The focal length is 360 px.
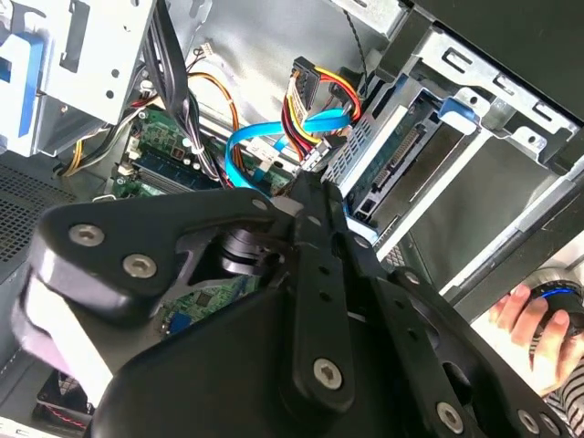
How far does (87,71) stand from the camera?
15.4 centimetres

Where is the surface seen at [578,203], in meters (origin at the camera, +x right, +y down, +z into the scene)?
(0.134, -0.007, 0.166)

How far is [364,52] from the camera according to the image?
0.292m

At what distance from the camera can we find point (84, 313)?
0.214 feet

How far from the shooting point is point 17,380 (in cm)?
30.2

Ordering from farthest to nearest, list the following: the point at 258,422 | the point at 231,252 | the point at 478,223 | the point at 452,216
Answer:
the point at 452,216, the point at 478,223, the point at 231,252, the point at 258,422

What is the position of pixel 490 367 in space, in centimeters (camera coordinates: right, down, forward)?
(5.1, 3.8, 9.1)

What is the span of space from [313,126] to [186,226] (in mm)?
151

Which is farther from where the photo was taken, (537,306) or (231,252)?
(537,306)

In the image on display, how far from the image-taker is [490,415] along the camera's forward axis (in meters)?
0.082

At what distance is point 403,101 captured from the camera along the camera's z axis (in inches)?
6.99

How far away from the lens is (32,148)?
0.177m

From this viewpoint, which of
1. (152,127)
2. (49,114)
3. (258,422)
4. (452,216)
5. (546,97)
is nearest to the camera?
(258,422)

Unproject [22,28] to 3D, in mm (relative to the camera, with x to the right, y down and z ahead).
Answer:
(-108, -76, 145)

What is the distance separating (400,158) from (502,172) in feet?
0.313

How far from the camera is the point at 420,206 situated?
0.192m

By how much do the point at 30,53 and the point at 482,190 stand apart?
0.847 ft

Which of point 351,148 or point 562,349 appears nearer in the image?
point 351,148

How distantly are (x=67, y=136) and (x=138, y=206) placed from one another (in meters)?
0.149

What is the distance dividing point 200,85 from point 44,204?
0.532 ft

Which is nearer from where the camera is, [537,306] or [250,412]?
[250,412]

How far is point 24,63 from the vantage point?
0.144m

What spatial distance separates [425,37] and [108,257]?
0.441 feet
